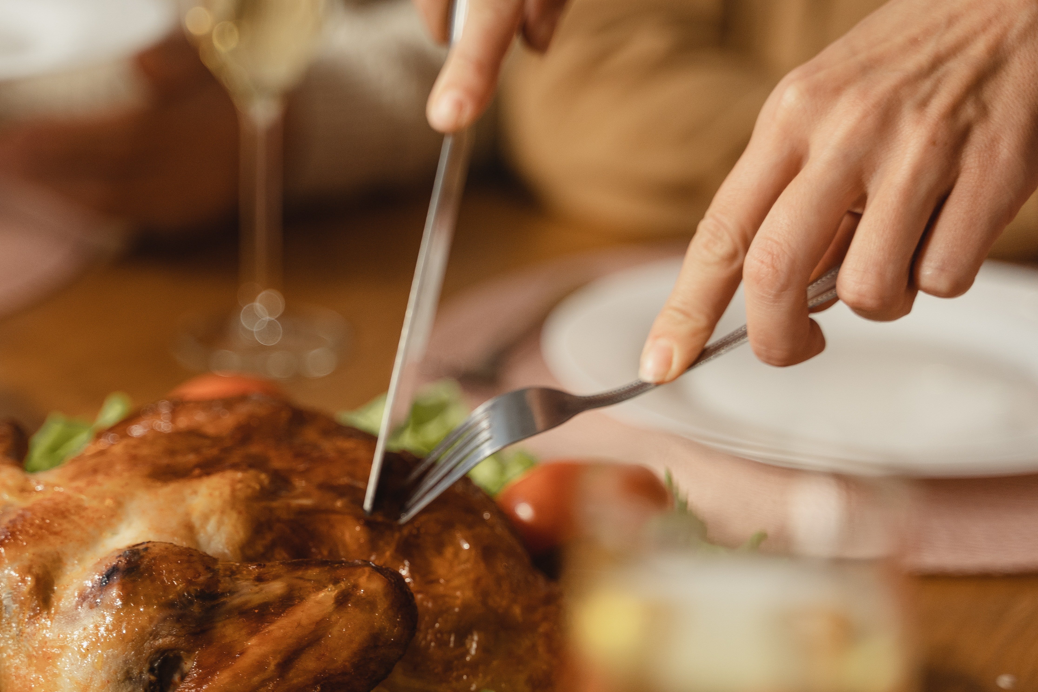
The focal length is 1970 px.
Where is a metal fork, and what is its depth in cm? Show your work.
Pixel: (546, 416)
Opposite edges: (412, 474), (835, 282)
Size in the image = √((835 - 412)² + (474 - 282)²) = 465 px
Physical size ≈ 16.5 cm
Distance = focal length · physical size / size in the image = 1970 · 16.5 / 465 = 69.9 cm
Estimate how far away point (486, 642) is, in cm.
69.2
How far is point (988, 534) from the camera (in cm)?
87.7
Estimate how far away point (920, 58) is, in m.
0.662
